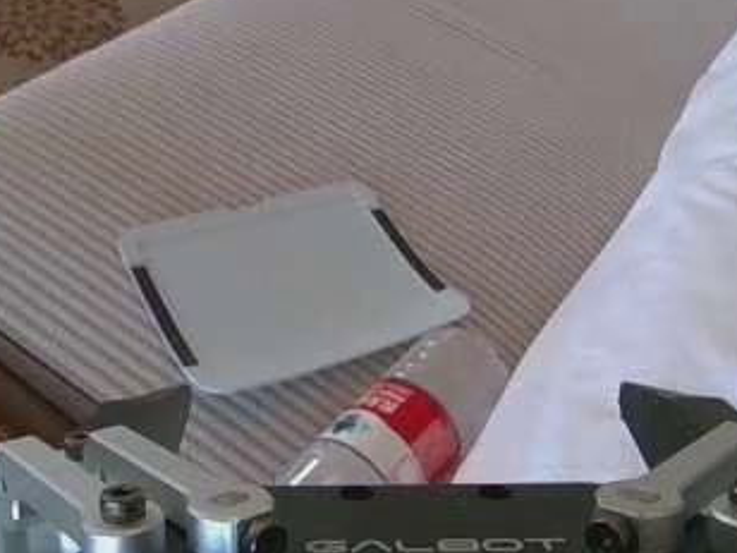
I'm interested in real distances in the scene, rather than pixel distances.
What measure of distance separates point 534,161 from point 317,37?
23.2cm

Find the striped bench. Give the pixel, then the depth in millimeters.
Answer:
[376,58], 847 millimeters

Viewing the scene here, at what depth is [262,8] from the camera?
0.87 metres

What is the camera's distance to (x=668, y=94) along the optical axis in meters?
0.92

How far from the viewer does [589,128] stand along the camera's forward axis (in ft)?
2.78

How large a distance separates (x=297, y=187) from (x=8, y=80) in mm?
876

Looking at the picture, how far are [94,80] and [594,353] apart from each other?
0.47 metres

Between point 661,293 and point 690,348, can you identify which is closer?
point 690,348

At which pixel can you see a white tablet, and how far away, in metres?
[285,286], 0.616 metres

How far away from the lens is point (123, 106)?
2.367 feet

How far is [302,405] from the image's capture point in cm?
55.4

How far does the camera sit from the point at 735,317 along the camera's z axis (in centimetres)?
45.3

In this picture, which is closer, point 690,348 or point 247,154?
point 690,348

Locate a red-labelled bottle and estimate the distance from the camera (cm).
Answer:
(398,429), 49.9 cm

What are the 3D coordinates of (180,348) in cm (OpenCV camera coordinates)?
(-11.1, 4.2, 56.2)

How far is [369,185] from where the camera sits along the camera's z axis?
2.347ft

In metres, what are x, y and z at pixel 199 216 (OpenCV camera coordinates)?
(-0.115, -0.042, 0.645)

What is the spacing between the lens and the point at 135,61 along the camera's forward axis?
770 mm

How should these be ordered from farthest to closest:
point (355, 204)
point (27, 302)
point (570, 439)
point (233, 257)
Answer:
point (355, 204)
point (233, 257)
point (27, 302)
point (570, 439)

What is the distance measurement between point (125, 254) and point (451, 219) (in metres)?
0.24
